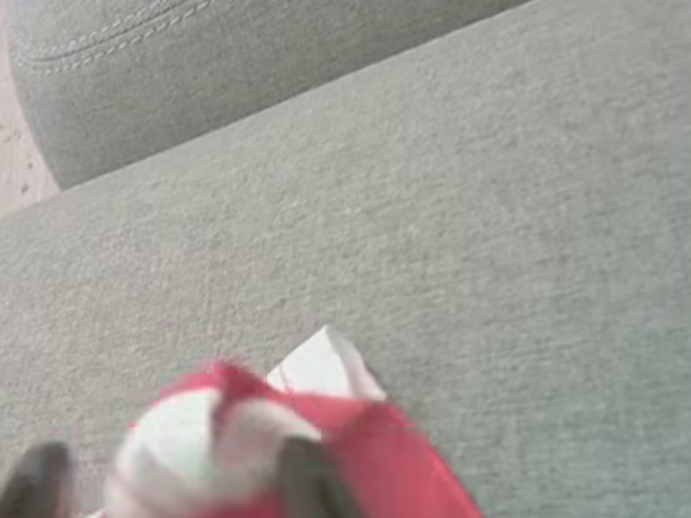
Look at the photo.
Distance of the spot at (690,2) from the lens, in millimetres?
178 mm
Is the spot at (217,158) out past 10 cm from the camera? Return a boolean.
True
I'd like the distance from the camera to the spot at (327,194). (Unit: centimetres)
18.9 cm
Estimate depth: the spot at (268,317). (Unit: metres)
0.173 m
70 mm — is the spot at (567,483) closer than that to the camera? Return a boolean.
False
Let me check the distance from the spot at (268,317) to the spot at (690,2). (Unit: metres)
0.097 m
